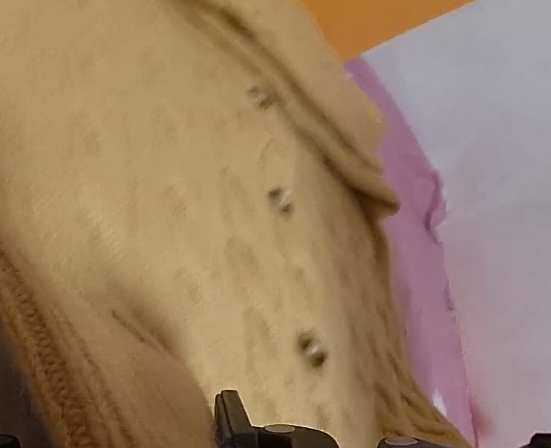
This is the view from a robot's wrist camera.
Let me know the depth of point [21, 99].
It's 15.9 cm away.
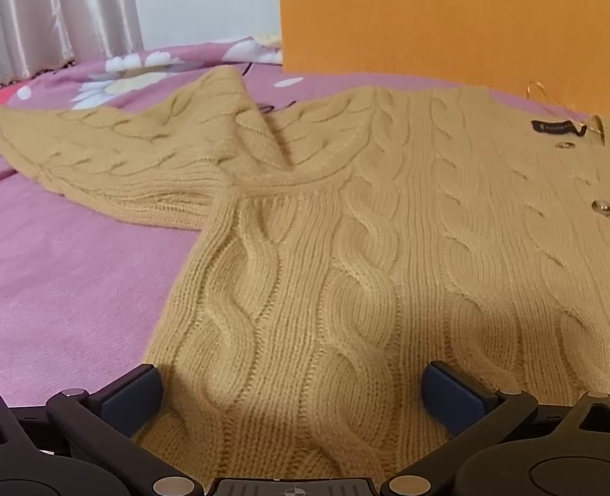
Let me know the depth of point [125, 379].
It's 10.9 cm away.
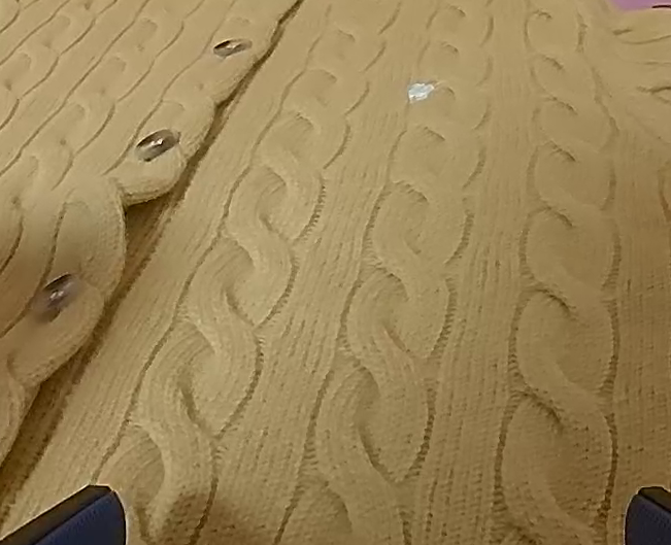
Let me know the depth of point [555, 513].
It's 17.1 cm away.
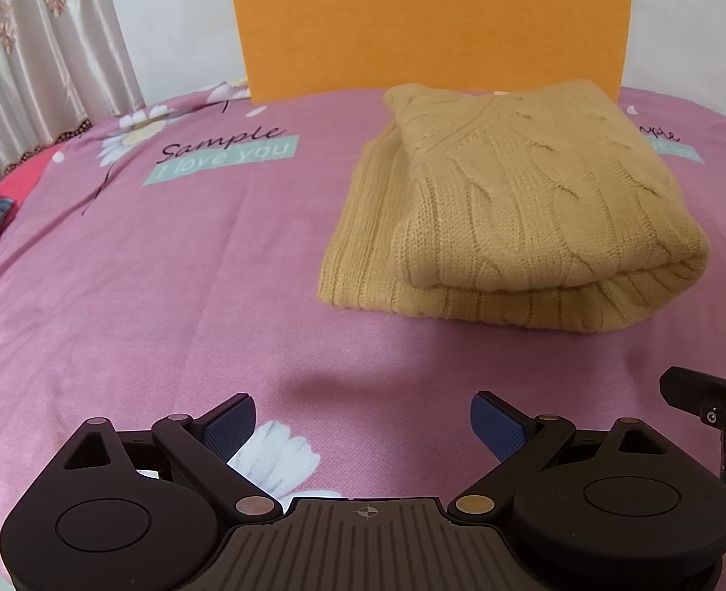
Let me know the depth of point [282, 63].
It's 45.7 cm away.
